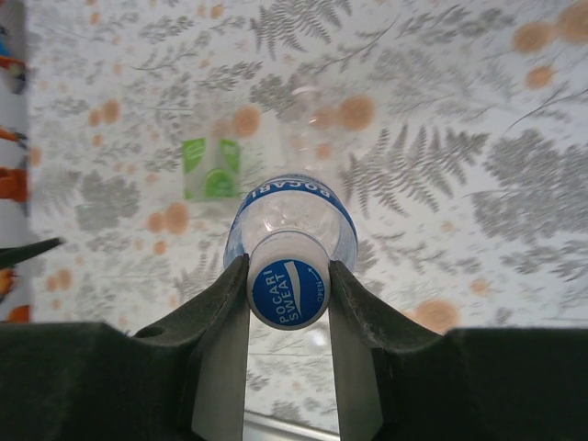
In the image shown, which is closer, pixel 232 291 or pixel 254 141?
pixel 232 291

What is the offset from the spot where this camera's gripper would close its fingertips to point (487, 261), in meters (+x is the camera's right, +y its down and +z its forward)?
(0.190, 0.022, 0.204)

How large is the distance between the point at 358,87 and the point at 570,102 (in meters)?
0.200

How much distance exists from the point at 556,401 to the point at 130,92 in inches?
25.02

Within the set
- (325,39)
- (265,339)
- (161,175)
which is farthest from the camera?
(161,175)

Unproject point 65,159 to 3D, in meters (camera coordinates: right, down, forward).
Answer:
(-0.405, -0.105, 0.631)

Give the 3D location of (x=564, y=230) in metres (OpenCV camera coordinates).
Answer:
(0.245, 0.010, 0.326)

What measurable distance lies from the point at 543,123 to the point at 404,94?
5.24 inches

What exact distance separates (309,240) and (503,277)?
0.945 feet

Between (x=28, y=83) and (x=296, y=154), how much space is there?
0.585 m

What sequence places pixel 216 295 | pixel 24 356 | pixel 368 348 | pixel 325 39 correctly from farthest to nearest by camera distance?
pixel 325 39, pixel 216 295, pixel 368 348, pixel 24 356

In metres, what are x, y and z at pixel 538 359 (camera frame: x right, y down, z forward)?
(0.022, 0.013, 0.032)

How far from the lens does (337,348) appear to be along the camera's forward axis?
0.116 m

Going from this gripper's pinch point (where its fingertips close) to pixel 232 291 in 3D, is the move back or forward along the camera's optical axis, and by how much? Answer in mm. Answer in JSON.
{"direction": "back", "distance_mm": 46}

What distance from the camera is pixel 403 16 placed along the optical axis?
0.384 m

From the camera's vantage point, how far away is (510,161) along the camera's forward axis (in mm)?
344

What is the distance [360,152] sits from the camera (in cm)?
40.6

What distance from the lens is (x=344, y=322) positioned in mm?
99

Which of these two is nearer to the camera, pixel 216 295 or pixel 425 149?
pixel 216 295

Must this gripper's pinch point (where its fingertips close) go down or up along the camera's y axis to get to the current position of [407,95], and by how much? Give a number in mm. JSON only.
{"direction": "up", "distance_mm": 151}

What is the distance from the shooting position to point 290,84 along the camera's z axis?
442mm

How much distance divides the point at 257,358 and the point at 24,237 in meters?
0.587

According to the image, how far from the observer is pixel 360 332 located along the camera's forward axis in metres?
0.077

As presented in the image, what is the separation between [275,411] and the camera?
1.496 feet

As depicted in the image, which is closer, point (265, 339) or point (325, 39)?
point (325, 39)

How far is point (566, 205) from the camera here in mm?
325

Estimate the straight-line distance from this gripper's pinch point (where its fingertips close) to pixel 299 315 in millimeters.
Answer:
24
